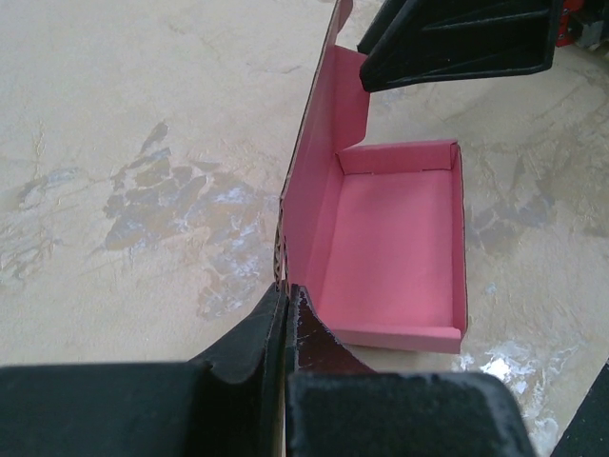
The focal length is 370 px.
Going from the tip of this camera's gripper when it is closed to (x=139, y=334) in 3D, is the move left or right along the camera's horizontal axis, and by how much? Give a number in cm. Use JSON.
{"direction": "left", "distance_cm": 9.3}

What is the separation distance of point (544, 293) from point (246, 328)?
0.695ft

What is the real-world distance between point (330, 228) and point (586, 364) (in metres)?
0.166

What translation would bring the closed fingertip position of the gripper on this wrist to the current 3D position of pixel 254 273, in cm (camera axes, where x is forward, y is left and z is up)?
(8.8, 2.7, -0.2)

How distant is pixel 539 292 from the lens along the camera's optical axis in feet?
0.756

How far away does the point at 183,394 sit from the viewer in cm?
3.3

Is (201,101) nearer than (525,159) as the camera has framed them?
No

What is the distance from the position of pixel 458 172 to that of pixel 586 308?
0.114m

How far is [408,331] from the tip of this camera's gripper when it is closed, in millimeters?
64

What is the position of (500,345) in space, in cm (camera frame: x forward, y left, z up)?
(21.4, -11.1, -6.6)

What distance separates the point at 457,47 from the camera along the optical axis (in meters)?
0.165

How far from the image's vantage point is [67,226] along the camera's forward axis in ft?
0.829

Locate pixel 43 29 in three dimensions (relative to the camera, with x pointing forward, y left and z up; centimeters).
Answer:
(36.4, 26.5, 20.0)

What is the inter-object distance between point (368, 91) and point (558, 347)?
18.2 centimetres

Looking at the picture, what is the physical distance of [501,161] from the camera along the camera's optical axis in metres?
0.283

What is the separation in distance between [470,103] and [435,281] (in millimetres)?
183

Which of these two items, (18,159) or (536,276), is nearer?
(536,276)

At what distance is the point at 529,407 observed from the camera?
0.198 m

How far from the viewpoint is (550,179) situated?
27.4cm

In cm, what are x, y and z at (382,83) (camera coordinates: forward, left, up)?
(18.2, -3.5, 7.3)

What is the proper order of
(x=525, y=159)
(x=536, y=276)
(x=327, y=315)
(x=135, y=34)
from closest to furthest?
1. (x=327, y=315)
2. (x=536, y=276)
3. (x=525, y=159)
4. (x=135, y=34)

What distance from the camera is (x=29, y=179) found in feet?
0.895

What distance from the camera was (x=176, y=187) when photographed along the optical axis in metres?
0.269

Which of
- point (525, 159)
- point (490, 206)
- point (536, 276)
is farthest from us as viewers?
point (525, 159)

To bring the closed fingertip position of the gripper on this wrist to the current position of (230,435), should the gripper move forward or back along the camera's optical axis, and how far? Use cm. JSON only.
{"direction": "back", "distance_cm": 9.6}

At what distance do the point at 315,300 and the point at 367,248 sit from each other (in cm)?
4.9

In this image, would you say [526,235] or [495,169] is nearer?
[526,235]
